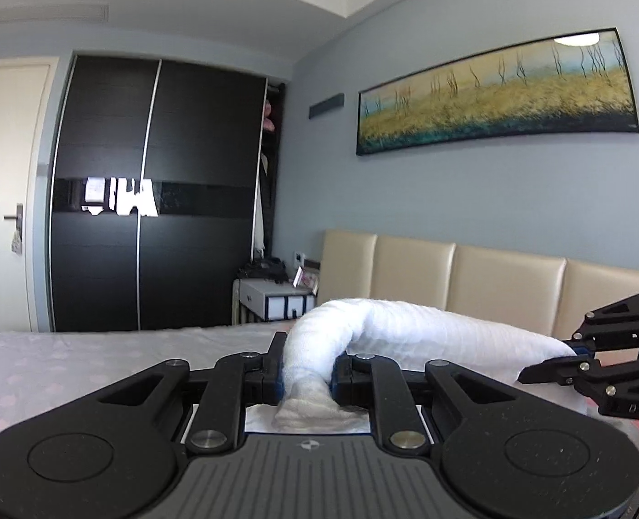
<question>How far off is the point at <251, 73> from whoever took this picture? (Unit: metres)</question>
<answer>approximately 2.462 m</answer>
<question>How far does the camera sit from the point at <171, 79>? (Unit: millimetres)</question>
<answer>approximately 2131 mm</answer>
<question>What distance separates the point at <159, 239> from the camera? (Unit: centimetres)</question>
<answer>approximately 227.1 cm</answer>
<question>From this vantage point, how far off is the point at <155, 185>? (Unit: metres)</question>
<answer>approximately 2.209 m</answer>
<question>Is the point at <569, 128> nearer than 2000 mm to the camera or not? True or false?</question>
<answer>true</answer>
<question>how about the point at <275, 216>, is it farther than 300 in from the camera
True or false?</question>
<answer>false</answer>
